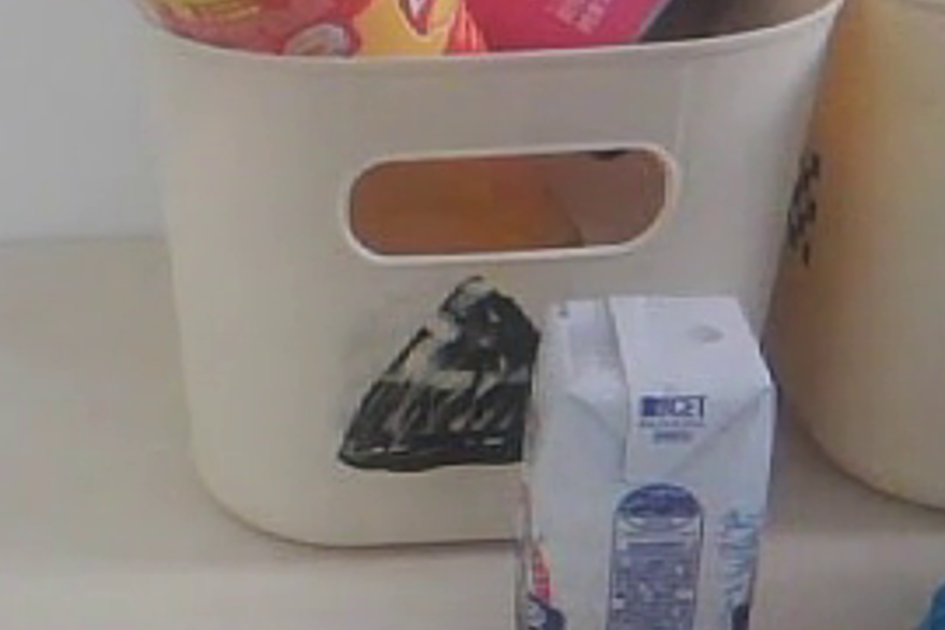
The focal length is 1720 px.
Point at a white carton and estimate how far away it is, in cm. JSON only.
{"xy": [656, 397], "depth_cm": 34.5}
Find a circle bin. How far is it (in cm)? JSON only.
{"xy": [362, 369], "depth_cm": 44.6}
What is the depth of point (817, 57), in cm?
41.8
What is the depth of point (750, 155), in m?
0.418
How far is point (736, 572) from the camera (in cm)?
36.4
